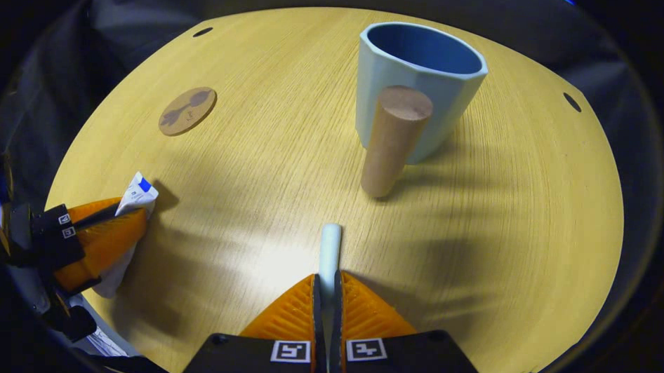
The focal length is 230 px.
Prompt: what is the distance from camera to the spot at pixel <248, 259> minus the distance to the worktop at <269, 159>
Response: -1.3 inches

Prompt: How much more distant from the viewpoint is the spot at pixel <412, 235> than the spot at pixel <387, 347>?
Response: 3.7 inches

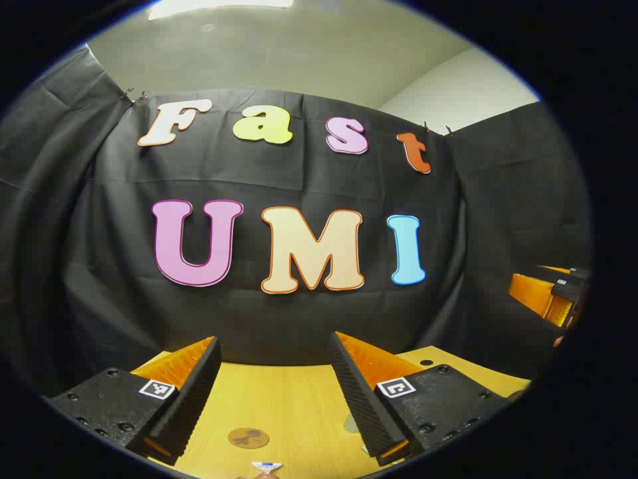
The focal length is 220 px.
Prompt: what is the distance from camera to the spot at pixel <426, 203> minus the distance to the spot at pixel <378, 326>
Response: 5.1 inches

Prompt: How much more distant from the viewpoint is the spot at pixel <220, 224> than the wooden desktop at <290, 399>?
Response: 6.9 inches

